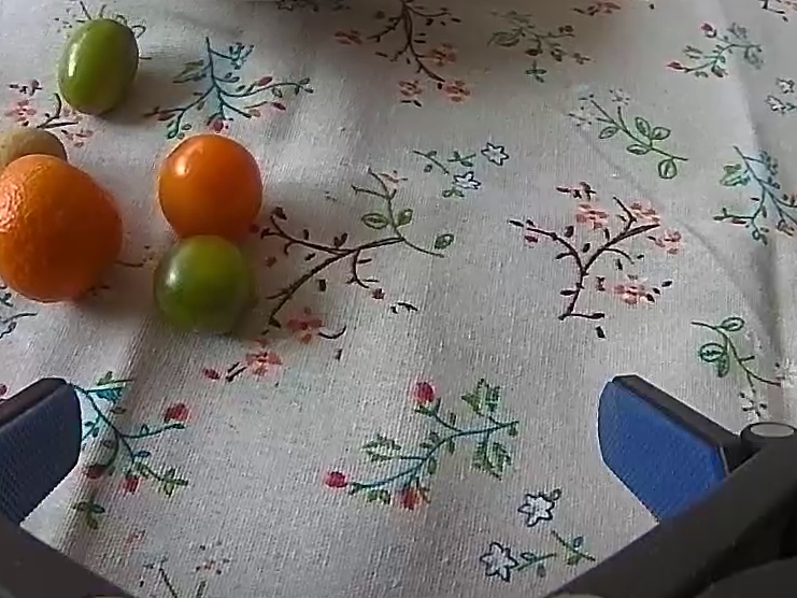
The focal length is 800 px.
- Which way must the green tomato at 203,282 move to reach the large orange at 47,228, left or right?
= left
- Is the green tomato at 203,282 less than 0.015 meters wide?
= no
